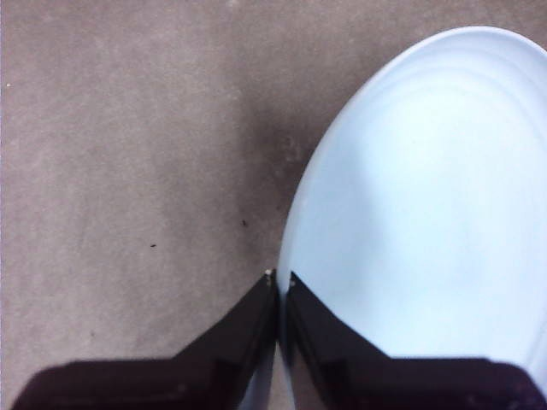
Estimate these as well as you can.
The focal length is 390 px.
Operator: What's the range from the camera to the spot at 52,256?
Robot: Approx. 30.7 cm
Operator: Looking at this photo, what's the depth of the spot at 63,203?
Robot: Approx. 31.7 cm
Operator: What distance separates the spot at 293,375 from the camera?
Robot: Approx. 10.5 cm
Operator: What's the distance to the spot at 521,50 from the camera position?
Robot: Approx. 16.5 cm
Operator: Hey, which is nearer the camera, the spot at 367,130 or the spot at 221,181?
Robot: The spot at 367,130
